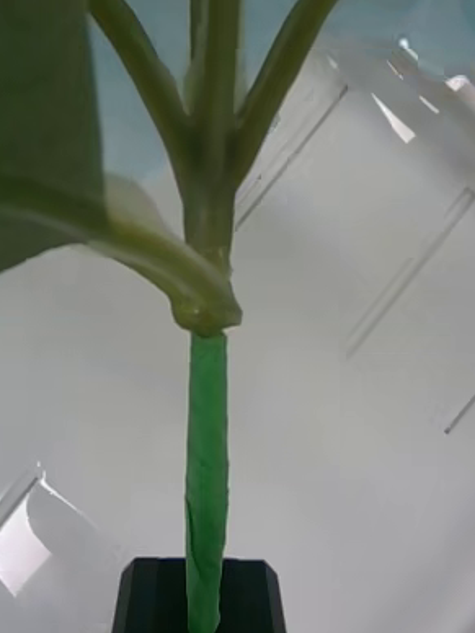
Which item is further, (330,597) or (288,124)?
(330,597)

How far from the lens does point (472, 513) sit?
0.244m

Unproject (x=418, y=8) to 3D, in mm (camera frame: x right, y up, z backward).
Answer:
(58, 98, -198)

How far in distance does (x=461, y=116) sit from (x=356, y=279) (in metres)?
0.069

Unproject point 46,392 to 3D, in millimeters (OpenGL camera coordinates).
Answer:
(-67, -27, -226)

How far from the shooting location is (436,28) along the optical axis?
0.659 ft

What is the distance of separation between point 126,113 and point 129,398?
99mm

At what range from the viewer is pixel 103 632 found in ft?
0.787

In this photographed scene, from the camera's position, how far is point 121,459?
0.760 feet

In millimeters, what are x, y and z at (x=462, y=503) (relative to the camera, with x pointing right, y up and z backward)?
(82, -67, -243)

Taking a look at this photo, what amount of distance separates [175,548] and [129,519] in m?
0.020

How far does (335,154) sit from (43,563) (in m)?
0.180

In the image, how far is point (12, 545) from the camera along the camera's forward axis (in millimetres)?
233

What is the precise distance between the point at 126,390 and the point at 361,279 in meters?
0.092

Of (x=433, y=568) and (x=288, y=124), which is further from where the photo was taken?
(x=433, y=568)

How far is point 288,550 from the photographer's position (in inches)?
9.48

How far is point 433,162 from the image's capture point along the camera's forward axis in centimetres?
22.7

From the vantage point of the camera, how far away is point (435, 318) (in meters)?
0.234

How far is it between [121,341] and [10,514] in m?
0.074

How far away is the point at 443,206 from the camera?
0.229 m
